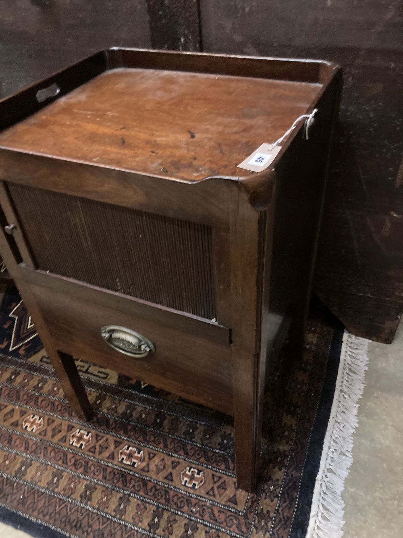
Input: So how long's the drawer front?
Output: Around 40.0 cm long.
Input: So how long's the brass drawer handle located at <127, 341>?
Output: Around 10.1 cm long.
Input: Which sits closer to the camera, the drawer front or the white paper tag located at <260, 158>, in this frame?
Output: Should be the white paper tag.
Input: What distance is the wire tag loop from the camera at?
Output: Somewhere near 102.1 cm.
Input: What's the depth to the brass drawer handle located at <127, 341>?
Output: 121.5 cm or so.
